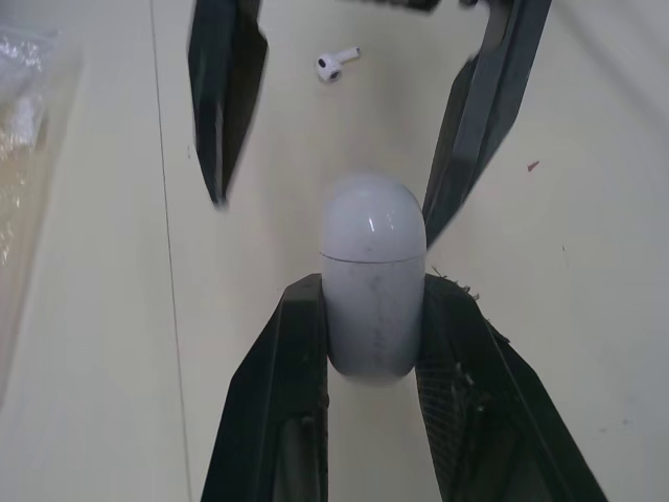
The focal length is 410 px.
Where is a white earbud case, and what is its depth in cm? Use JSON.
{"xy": [372, 274], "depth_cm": 7.4}
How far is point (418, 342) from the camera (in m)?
0.08
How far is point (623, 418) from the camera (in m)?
0.16
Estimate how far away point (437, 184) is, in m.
0.10
